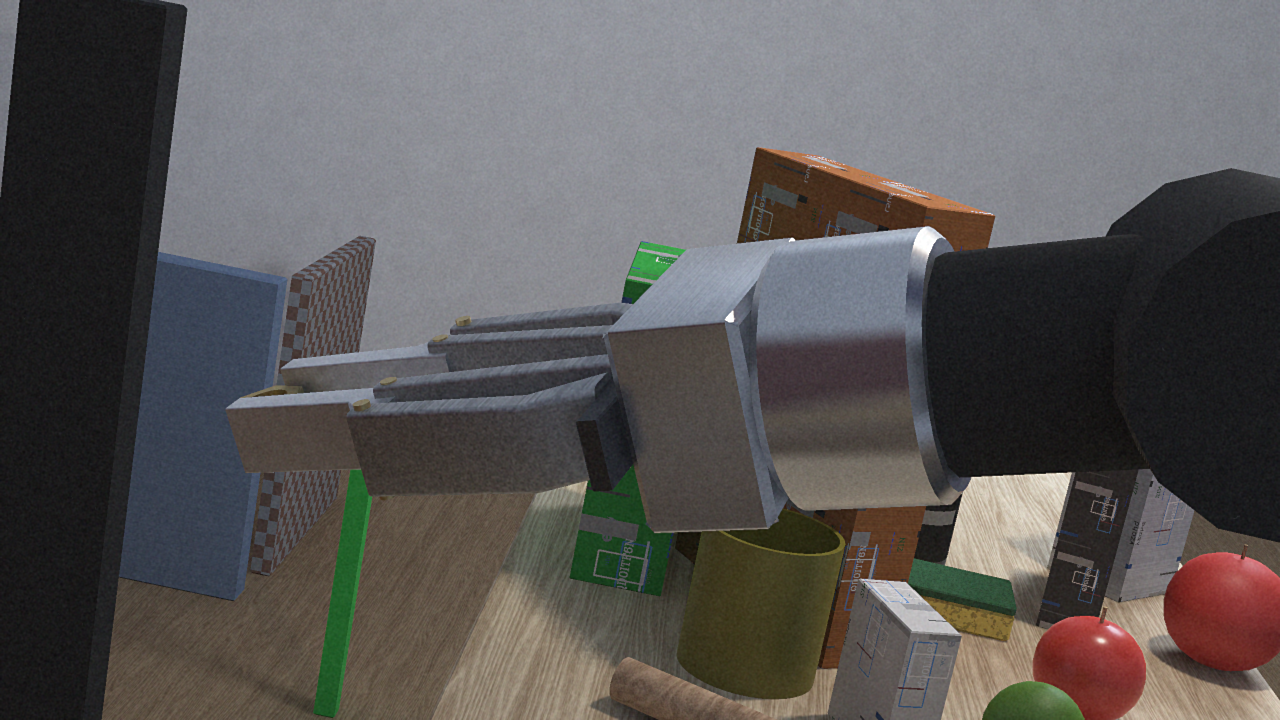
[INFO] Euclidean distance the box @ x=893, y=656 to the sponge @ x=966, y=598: 24.6cm
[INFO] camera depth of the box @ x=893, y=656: 86.7cm
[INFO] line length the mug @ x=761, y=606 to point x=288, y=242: 319.9cm
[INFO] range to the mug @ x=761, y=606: 92.6cm
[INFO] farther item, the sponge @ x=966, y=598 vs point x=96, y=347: point x=96, y=347
